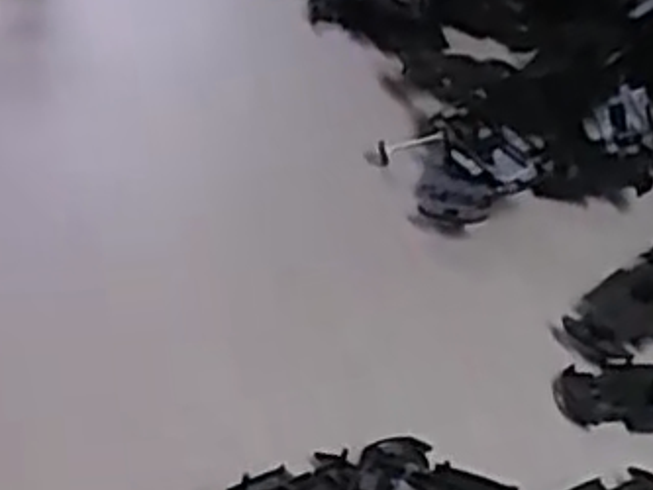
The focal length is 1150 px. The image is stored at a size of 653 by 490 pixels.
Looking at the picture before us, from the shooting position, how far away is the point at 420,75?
0.540 m

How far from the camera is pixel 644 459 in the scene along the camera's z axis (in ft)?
1.272

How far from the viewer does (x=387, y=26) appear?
0.563 meters

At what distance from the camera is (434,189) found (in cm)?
47.8

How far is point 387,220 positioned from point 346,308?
4.7 cm

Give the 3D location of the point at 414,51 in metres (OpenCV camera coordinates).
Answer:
(0.039, -0.089, 0.546)

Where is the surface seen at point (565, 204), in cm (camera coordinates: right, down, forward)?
(9.6, -1.6, 48.7)

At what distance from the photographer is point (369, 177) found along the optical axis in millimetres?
498

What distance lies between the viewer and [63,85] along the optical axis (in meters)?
0.539

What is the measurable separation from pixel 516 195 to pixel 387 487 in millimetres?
167

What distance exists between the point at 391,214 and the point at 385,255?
17 millimetres

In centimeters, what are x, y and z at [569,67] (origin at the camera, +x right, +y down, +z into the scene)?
(10.6, -7.8, 53.5)

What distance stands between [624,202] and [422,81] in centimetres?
10.8

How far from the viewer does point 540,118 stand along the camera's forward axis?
0.529 meters

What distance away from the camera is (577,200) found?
1.614 ft

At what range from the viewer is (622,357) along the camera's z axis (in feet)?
1.379
